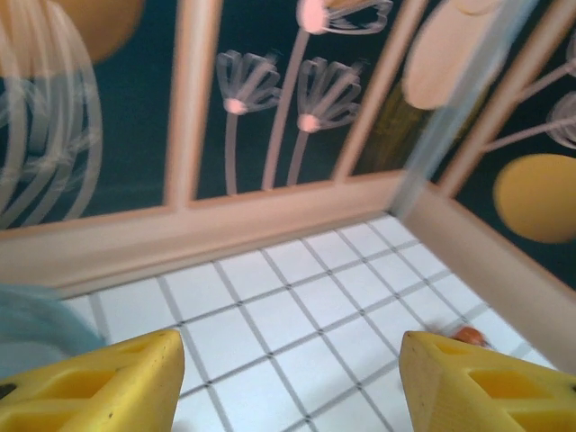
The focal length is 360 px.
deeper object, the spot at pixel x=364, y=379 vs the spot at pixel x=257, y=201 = the spot at pixel x=257, y=201
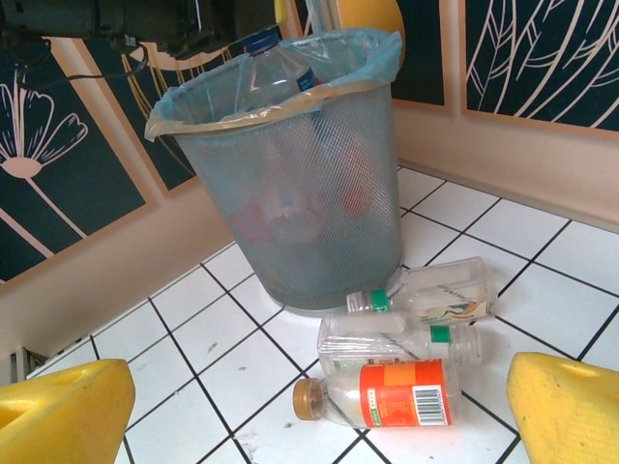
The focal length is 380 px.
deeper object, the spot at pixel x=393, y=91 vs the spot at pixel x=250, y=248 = the spot at pixel x=393, y=91
